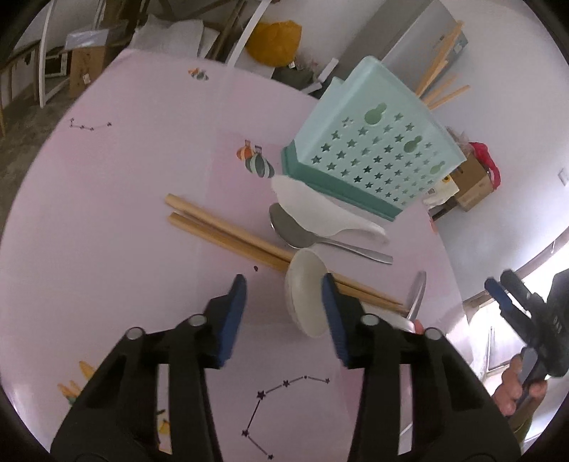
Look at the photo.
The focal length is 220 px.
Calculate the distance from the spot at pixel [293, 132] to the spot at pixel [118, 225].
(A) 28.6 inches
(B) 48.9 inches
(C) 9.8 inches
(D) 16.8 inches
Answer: (C)
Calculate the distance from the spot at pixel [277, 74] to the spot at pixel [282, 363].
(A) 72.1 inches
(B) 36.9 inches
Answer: (A)
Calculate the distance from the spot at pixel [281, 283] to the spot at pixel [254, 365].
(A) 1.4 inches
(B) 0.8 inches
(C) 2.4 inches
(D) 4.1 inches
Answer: (C)
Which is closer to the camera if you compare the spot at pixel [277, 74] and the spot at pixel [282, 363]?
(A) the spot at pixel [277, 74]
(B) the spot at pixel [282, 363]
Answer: (B)
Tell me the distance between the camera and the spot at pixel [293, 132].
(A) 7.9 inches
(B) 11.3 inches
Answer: (B)
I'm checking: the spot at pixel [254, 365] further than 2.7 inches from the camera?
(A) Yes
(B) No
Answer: (A)
